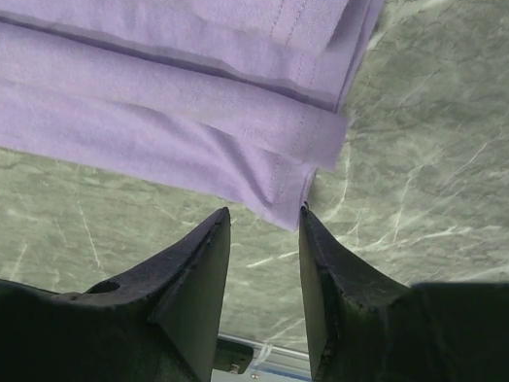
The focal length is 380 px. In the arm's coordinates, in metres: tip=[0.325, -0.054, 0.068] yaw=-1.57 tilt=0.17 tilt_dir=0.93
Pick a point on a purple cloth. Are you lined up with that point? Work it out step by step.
Purple cloth: pixel (189, 64)
Where the gripper would land: (276, 152)
Error right in the image: about -0.041 m
Error up in the image: about 0.032 m
Image right, in the arm's axes = (cos(yaw), sin(yaw)) = (cos(-1.57), sin(-1.57)) = (0.001, -1.000)
Image up, in the arm's axes = (-sin(yaw), cos(yaw)) = (1.000, 0.001)
Move = error right * image right + error up * image up = -0.041 * (0.001, -1.000) + 0.032 * (1.000, 0.001) = (0.032, 0.041) m
Goal = tip + move = (0.325, -0.054) + (0.032, 0.041) = (0.357, -0.013) m
Distance to move = sqrt(0.032^2 + 0.041^2) = 0.052 m
Lined up (within 0.02 m)? 0.052 >= 0.02, so no
